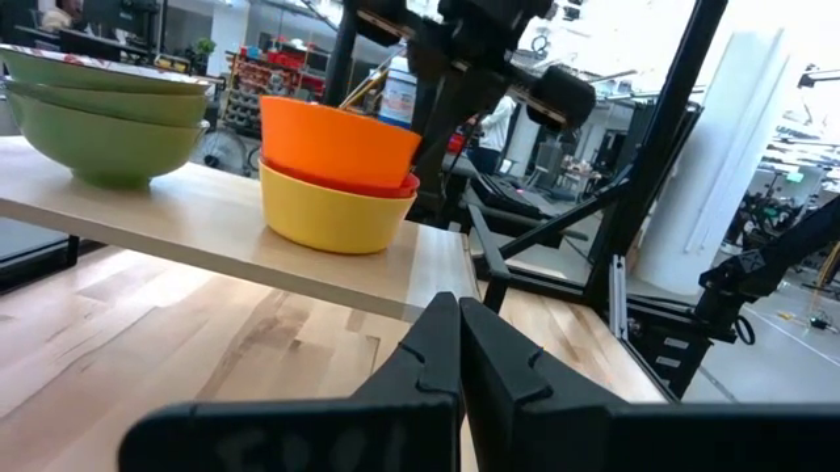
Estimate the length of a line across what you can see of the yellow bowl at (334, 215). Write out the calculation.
Real span ≈ 9.6 cm
Edges: (261, 201), (398, 227)
Apparent span = √((398 − 261)² + (227 − 201)²) = 139 px
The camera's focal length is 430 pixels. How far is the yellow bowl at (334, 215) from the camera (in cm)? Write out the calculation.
Depth = focal length × real span / apparent span = 430 × 9.6 / 139 = 29.7 cm
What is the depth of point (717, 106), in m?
3.09
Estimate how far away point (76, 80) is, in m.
0.26
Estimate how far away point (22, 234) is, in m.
0.46
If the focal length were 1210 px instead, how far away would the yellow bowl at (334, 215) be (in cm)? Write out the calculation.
Depth = focal length × real span / apparent span = 1210 × 9.6 / 139 = 83.6 cm
